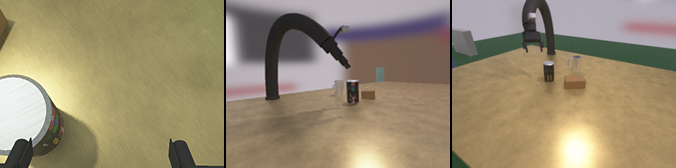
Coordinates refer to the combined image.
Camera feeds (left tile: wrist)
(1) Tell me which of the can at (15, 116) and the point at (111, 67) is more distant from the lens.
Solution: the point at (111, 67)
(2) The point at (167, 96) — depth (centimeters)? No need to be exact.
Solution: about 37 centimeters
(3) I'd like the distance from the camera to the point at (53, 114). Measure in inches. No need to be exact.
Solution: about 10 inches
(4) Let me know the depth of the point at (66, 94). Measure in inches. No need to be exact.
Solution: about 14 inches
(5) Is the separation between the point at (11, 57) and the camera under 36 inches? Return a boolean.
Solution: true
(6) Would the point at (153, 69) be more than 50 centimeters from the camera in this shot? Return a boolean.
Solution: false
